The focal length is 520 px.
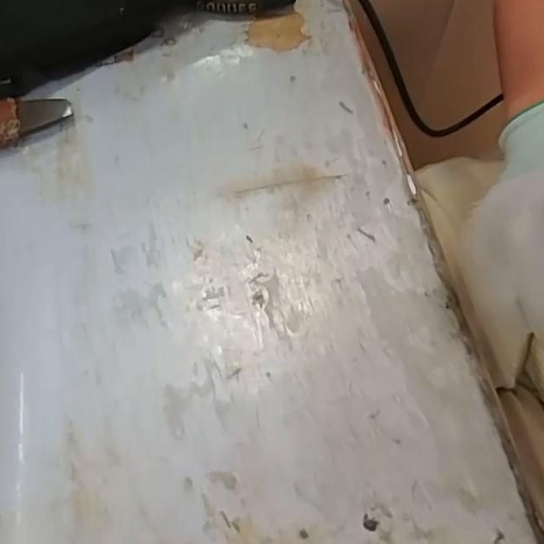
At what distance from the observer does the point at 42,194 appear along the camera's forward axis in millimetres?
292

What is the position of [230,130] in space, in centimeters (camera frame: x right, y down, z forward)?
(-2.6, -9.0, 31.2)

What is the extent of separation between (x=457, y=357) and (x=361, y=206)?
92 millimetres

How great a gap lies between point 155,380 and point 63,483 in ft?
0.195

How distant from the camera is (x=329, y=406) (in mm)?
264

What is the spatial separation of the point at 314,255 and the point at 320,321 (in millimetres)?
36

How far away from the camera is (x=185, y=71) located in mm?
324

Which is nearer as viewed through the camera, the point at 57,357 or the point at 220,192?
the point at 57,357

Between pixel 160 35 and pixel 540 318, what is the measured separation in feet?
0.927

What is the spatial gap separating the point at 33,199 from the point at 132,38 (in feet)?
0.429

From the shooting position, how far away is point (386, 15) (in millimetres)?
915

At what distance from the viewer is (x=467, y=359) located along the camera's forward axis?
0.899 feet

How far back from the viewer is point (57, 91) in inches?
12.56

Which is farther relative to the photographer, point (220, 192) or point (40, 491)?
point (220, 192)

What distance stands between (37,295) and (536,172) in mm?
244

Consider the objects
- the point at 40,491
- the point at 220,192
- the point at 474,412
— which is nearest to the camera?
the point at 40,491

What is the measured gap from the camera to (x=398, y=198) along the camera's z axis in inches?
11.91

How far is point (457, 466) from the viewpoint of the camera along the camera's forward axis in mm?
259

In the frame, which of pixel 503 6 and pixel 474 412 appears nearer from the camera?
pixel 474 412

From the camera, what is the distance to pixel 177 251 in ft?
0.935

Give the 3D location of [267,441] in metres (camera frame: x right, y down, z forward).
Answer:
(-0.004, 0.077, 0.257)

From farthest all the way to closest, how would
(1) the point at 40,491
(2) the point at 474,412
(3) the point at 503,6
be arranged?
(3) the point at 503,6 → (2) the point at 474,412 → (1) the point at 40,491

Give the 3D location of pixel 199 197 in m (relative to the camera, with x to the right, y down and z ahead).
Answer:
(-0.043, -0.045, 0.297)
